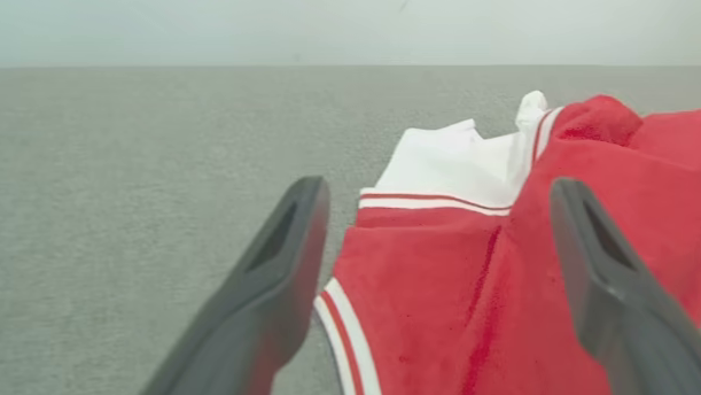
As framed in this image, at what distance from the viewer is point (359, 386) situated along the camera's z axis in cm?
22.7

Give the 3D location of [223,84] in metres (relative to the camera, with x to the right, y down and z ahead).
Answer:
(-0.096, -0.087, 0.432)

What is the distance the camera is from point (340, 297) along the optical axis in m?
0.25

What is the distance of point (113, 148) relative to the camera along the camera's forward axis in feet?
1.13

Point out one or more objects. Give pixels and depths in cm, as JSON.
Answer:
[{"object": "garment", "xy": [508, 315], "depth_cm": 24.1}]

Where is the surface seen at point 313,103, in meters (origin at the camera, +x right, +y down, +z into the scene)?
(-0.026, -0.069, 0.411)

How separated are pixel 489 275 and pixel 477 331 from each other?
0.03 m

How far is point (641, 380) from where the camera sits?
6.8cm

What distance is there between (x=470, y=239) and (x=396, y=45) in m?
0.46

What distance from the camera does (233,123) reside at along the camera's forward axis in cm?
37.8

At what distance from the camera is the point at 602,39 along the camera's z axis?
2.424 ft

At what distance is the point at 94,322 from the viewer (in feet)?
0.81

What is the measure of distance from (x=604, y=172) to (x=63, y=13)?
0.55 m

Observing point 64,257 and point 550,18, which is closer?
point 64,257

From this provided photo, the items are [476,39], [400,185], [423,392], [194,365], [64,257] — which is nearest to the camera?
[194,365]

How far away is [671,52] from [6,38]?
0.85m

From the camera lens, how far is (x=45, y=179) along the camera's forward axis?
0.32m

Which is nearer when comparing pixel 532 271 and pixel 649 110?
pixel 532 271
